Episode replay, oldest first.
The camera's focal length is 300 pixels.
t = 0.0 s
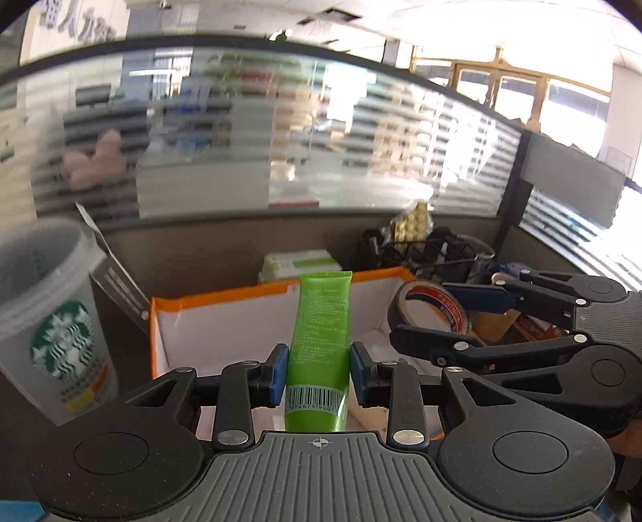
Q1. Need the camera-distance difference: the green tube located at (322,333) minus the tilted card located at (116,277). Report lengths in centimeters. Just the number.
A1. -8.0

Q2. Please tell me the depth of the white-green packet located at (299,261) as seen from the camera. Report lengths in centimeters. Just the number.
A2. 40.4

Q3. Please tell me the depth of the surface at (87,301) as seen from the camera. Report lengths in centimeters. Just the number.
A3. 19.1

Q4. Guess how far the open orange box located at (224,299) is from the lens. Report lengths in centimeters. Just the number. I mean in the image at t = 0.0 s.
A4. 27.3

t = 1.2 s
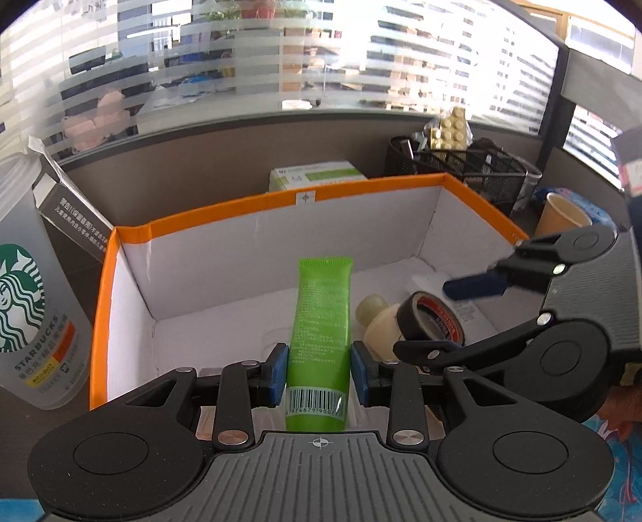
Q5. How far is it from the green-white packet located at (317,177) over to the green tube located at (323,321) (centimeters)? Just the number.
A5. 19.0

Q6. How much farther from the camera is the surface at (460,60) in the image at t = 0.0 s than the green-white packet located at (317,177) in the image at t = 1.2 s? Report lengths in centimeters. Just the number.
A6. 316.3

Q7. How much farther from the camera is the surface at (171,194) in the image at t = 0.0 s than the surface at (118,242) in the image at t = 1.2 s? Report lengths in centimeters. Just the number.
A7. 13.9

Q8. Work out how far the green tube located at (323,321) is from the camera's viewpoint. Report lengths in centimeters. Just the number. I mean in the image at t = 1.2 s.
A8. 16.1

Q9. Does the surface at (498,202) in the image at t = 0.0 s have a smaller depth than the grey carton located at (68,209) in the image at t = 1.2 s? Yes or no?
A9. No.

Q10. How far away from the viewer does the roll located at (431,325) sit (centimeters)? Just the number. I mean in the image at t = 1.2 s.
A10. 20.3

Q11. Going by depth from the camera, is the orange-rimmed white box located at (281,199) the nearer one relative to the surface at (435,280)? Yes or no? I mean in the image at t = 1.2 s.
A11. Yes.

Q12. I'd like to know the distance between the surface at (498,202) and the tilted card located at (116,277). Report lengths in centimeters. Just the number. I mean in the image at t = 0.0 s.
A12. 69.5

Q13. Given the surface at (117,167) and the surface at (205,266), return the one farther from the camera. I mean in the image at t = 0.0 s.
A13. surface at (205,266)

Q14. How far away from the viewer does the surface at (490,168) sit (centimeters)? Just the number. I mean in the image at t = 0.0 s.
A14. 50.5

